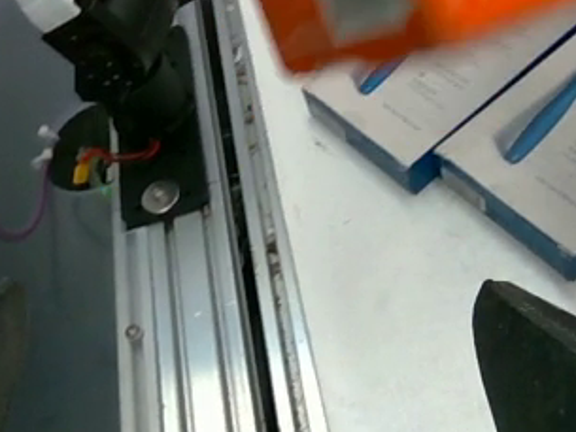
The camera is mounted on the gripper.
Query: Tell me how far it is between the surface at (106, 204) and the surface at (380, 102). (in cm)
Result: Somewhere around 22.5 centimetres.
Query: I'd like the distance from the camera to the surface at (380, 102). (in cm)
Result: The camera is 51.2 centimetres from the surface at (380, 102).
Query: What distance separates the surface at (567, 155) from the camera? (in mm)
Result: Around 452 millimetres.
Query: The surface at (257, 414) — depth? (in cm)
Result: Depth: 45.6 centimetres.
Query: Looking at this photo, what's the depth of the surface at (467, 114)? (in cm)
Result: I'd estimate 48.8 centimetres.
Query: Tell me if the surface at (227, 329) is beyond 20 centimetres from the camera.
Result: Yes.
